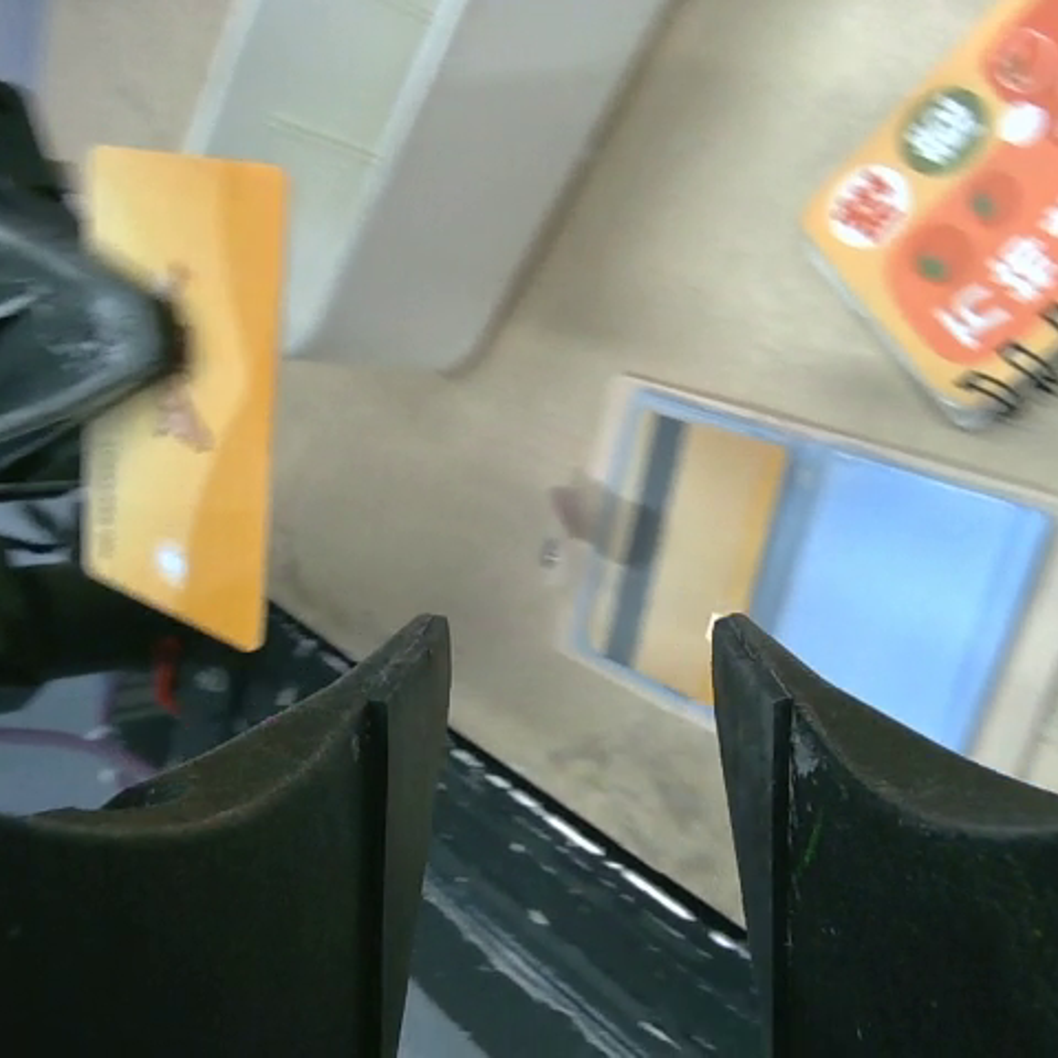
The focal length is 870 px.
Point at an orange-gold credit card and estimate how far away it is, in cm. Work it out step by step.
Pixel: (179, 457)
Endpoints: (182, 619), (186, 154)
Span in the image = √((186 - 182)² + (619 - 154)²) = 465 px
True span ≈ 8.4 cm
Depth = focal length · true span / span in the image = 870 · 8.4 / 465 = 15.7 cm
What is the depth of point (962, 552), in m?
0.234
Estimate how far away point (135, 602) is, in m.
0.462
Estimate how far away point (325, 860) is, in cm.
7.6
